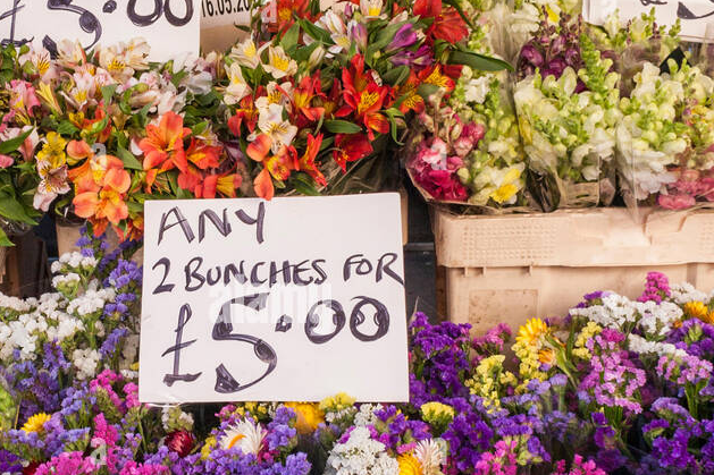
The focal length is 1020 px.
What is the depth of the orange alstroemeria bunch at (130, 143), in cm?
148.0
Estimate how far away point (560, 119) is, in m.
1.509
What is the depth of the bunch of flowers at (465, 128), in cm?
151.5
